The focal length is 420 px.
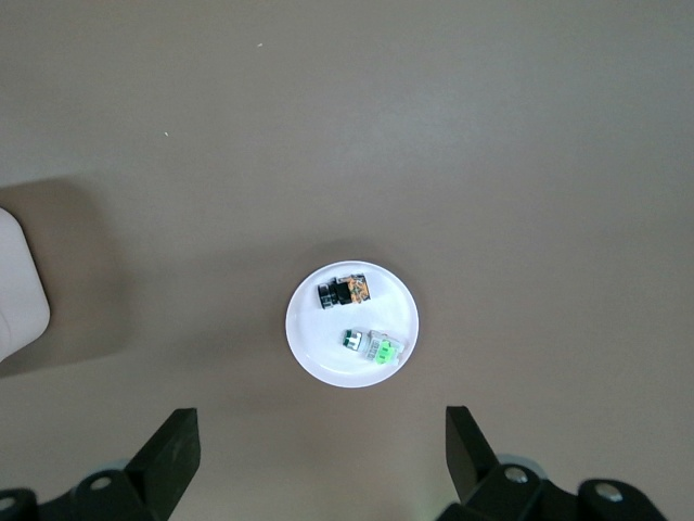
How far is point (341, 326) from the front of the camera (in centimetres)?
59.3

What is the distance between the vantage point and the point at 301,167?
21.97 inches

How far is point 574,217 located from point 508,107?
0.575ft

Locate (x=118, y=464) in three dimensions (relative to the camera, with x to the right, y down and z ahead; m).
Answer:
(-0.353, 0.309, 0.637)

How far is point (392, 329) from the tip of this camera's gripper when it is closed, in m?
0.44

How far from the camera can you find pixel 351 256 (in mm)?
582

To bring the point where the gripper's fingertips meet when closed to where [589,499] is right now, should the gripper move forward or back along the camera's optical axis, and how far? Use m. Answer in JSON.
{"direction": "back", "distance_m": 0.070}

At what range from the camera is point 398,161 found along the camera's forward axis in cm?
55.7

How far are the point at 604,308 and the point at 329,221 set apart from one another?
414mm

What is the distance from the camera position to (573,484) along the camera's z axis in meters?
0.65

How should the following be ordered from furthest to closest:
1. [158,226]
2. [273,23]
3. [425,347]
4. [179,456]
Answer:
[425,347]
[158,226]
[273,23]
[179,456]

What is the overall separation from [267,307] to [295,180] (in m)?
0.18

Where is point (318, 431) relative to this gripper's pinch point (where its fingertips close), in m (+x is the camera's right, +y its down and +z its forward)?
(-0.036, 0.196, 0.469)

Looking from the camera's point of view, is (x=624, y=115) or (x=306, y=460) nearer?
(x=624, y=115)

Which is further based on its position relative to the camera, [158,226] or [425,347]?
[425,347]

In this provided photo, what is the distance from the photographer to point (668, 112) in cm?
54.7

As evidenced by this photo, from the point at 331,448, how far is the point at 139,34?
2.067 feet

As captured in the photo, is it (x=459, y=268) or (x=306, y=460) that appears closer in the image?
(x=459, y=268)

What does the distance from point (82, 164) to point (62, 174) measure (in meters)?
0.03

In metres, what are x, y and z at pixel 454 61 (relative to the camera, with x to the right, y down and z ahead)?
(0.135, -0.257, 0.534)

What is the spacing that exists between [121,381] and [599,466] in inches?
29.11

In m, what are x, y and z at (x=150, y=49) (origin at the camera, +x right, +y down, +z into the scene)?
(-0.253, -0.270, 0.528)

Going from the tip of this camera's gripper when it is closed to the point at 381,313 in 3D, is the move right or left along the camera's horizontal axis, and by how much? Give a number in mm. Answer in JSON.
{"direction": "right", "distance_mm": 55}

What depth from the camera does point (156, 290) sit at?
589 mm

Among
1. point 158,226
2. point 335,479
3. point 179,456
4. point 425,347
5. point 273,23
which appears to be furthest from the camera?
point 335,479

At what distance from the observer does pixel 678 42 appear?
53.1 cm

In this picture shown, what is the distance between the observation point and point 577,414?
2.067 feet
